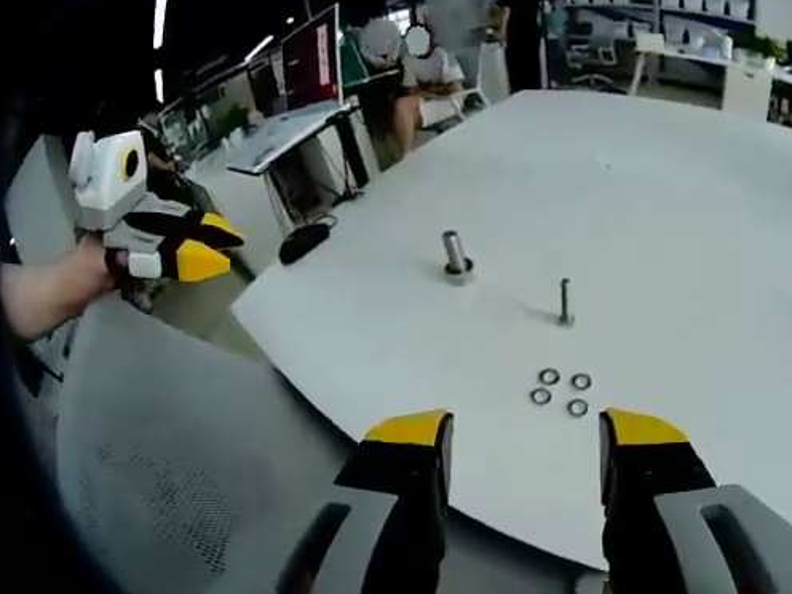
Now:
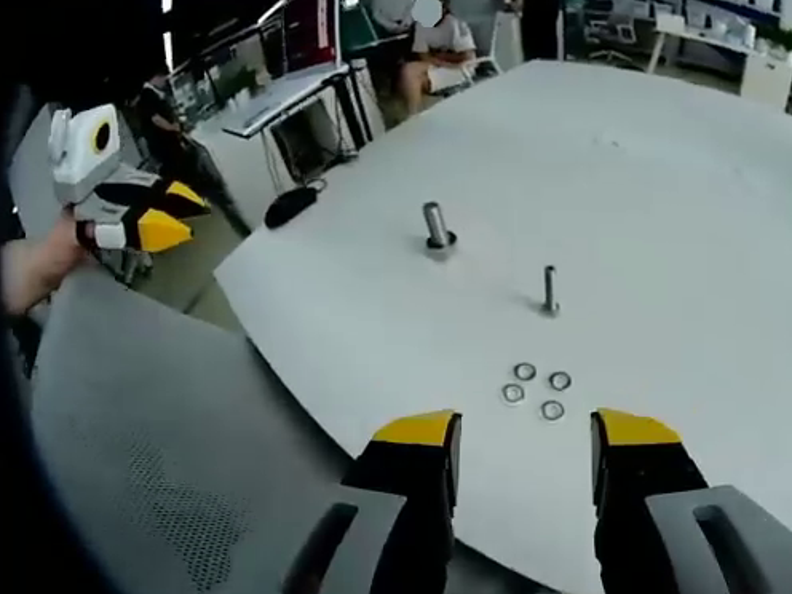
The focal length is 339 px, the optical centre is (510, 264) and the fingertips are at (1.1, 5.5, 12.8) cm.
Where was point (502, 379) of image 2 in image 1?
[529, 385]
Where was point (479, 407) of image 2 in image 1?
[509, 410]
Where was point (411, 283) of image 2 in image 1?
[434, 306]
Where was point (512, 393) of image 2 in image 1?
[539, 396]
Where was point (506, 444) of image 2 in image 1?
[538, 441]
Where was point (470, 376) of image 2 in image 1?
[498, 384]
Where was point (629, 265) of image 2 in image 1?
[633, 275]
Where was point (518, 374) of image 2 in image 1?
[543, 379]
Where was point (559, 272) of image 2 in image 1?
[572, 283]
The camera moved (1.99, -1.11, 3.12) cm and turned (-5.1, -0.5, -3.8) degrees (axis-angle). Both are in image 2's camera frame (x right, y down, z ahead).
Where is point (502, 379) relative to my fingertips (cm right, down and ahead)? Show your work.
Match in image 1: (529, 385)
Lens distortion: too large to triangulate
Estimated depth ≈ 26.4 cm
Right of the camera ≈ -0.7 cm
Down from the camera ≈ 9.3 cm
From the fingertips = (right, down, depth) - fingertips = (-0.7, 9.3, 26.4) - (1.1, 5.5, 12.8) = (-1.8, 3.8, 13.6) cm
If I closed now, would that point be between the fingertips? no
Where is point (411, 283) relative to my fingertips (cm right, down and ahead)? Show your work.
Match in image 1: (434, 306)
Lens distortion: too large to triangulate
Estimated depth ≈ 34.8 cm
Right of the camera ≈ -10.5 cm
Down from the camera ≈ 2.0 cm
From the fingertips = (right, down, depth) - fingertips = (-10.5, 2.0, 34.8) - (1.1, 5.5, 12.8) = (-11.6, -3.5, 22.0) cm
If I closed now, would that point be between the fingertips? no
